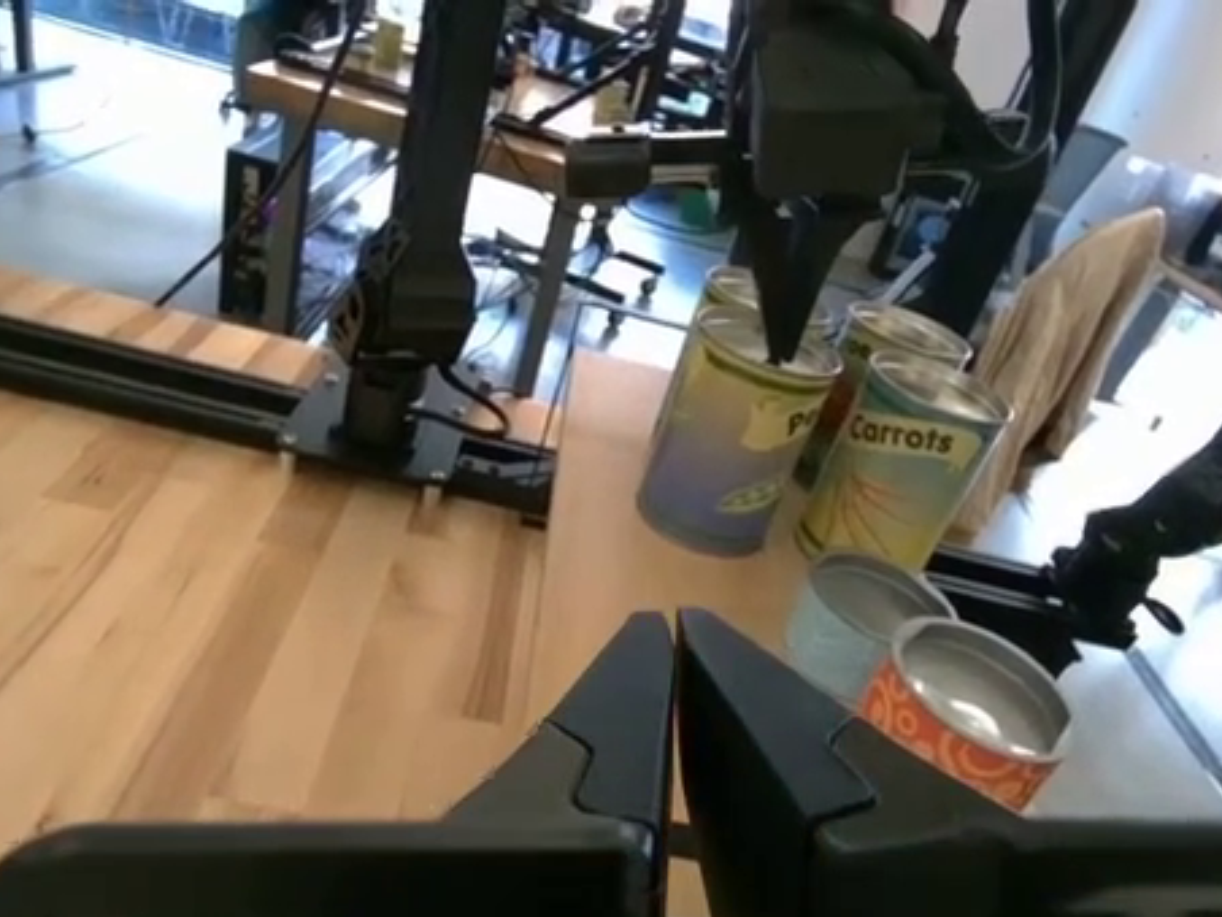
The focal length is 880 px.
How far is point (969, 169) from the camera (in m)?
0.327
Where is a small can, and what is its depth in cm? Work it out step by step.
Position in the image: (747, 404)
Endpoints: (682, 543), (764, 355)
Size in pixels = sqrt((764 - 682)^2 + (543 - 355)^2) = 205 px
Physical size ≈ 9.4 cm
Depth = focal length * physical size / size in pixels = 880 * 9.4 / 205 = 40.4 cm
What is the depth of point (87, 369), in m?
0.651
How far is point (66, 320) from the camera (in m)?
0.716
